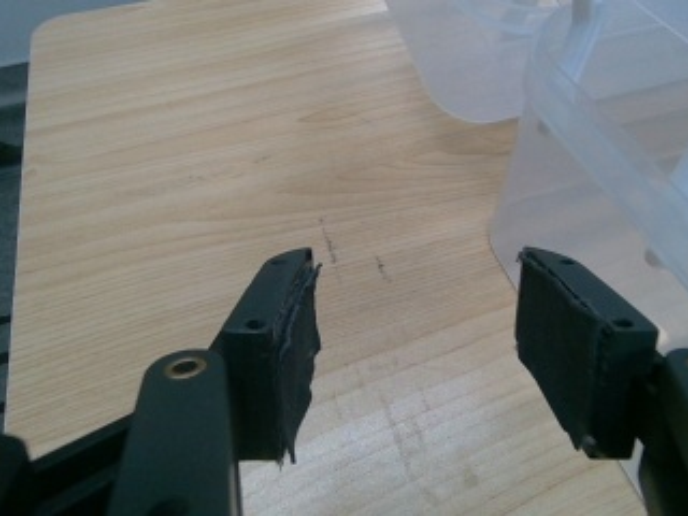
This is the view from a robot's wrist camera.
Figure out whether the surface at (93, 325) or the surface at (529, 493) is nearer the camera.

surface at (529, 493)

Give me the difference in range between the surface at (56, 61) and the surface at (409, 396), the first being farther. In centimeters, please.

14.4

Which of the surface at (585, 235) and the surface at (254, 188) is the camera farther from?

surface at (254, 188)

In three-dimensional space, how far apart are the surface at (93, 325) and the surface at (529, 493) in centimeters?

19.8

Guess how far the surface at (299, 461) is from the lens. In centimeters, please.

18.1

